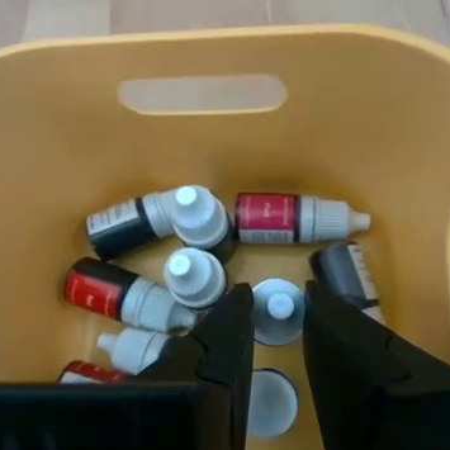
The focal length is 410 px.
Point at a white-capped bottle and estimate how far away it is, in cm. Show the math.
Location: (279, 217)
Edges: (302, 195), (302, 242)
Span in the image = 242 − 195 = 47 px
Actual span ≈ 1.7 cm
Depth = focal length × actual span ÷ span in the image = 410 × 1.7 ÷ 47 = 14.8 cm
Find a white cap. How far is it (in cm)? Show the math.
Location: (194, 270)
Edges: (174, 297), (213, 257)
Span in the image = √((213 − 174)² + (297 − 257)²) = 56 px
Actual span ≈ 1.7 cm
Depth = focal length × actual span ÷ span in the image = 410 × 1.7 ÷ 56 = 12.4 cm
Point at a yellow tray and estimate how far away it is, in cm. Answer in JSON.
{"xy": [19, 150], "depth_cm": 12.8}
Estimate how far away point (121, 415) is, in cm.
3.5
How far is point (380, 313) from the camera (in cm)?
13.6
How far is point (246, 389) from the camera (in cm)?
7.6
